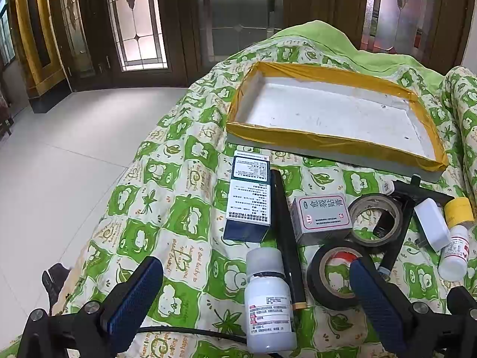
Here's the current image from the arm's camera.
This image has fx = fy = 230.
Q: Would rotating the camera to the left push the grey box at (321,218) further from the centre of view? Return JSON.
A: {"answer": "yes"}
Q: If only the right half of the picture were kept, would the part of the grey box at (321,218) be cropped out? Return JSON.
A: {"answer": "no"}
